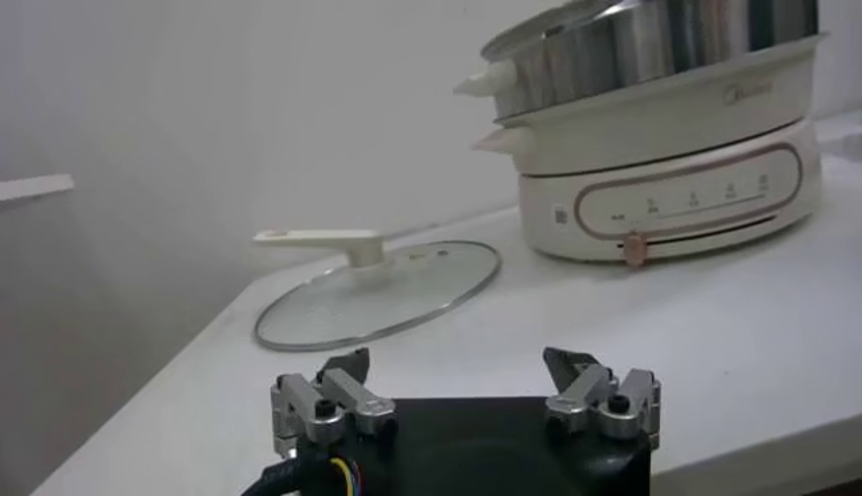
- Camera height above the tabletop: 6.3 inches
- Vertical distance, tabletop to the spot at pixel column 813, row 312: 0.0 inches
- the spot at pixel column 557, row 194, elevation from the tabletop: 2.9 inches
